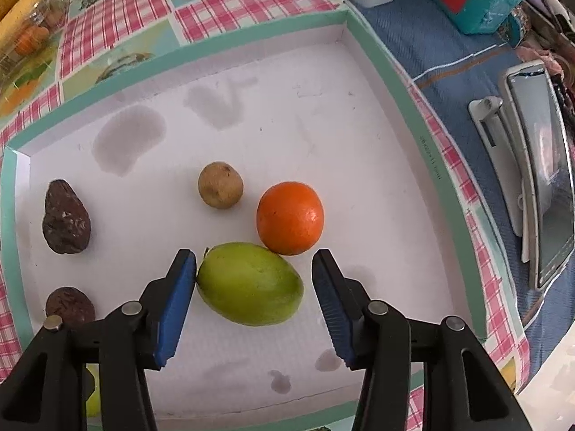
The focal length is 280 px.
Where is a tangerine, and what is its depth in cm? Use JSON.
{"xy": [289, 216], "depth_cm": 12.2}
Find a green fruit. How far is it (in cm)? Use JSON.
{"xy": [247, 283], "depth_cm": 11.1}
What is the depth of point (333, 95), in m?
0.170
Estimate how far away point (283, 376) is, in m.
0.130
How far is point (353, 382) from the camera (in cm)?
12.4
